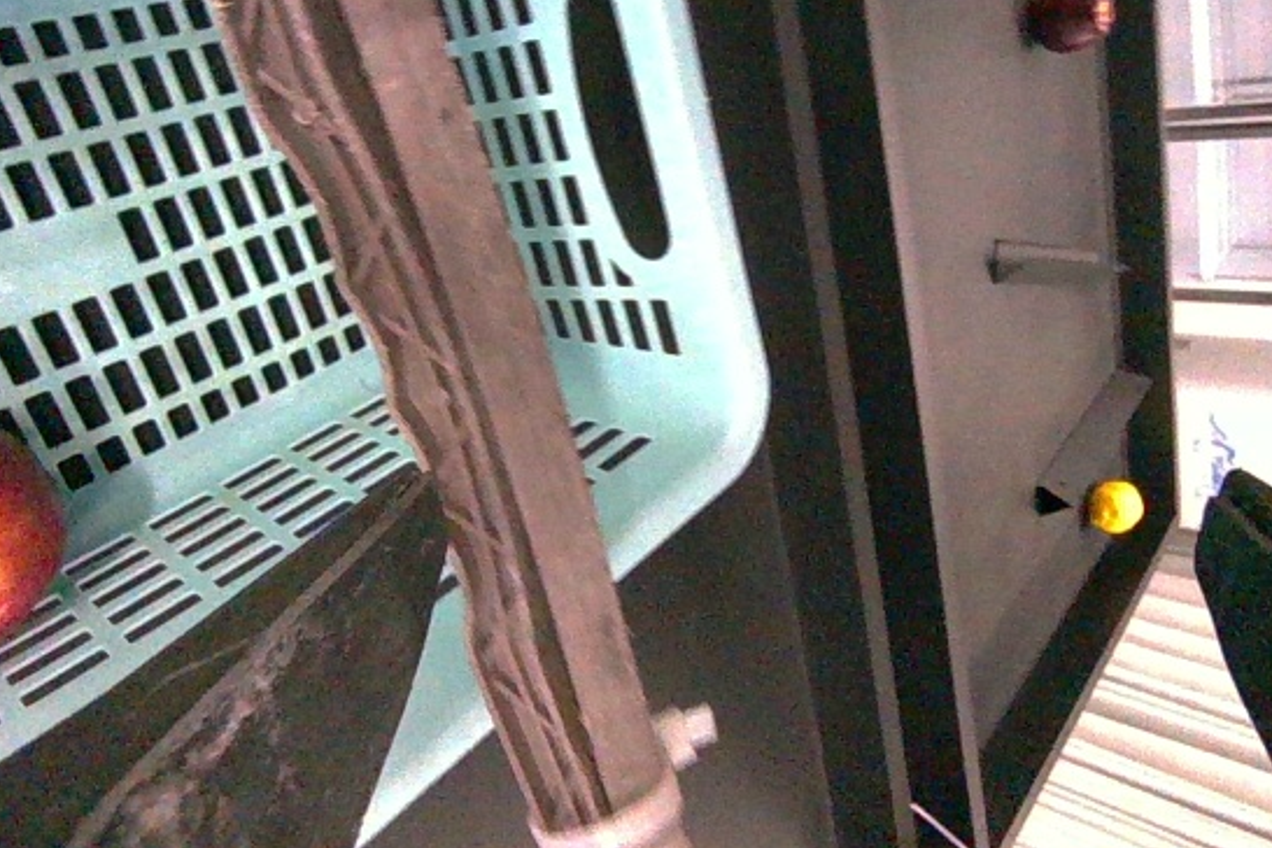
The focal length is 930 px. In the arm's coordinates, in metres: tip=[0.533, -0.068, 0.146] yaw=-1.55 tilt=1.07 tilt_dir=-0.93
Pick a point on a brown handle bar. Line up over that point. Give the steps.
Brown handle bar: pixel (408, 292)
Where the gripper would land: (380, 435)
Offset right in the image ≈ 0.001 m
Offset up in the image ≈ 0.022 m
Image right, in the arm's axes = (cos(yaw), sin(yaw)) = (cos(-1.55), sin(-1.55)) = (0.021, -1.000)
Image up, in the arm's axes = (-sin(yaw), cos(yaw)) = (1.000, 0.021)
Move = offset right × image right + offset up × image up = 0.001 × (0.021, -1.000) + 0.022 × (1.000, 0.021) = (0.022, -0.001) m
Goal = tip + move = (0.533, -0.068) + (0.022, -0.001) = (0.555, -0.069) m
Length of the move = √(0.022² + (-0.001)²) = 0.022 m
Already lined up (within 0.02 m)? 0.022 ≥ 0.02, so no
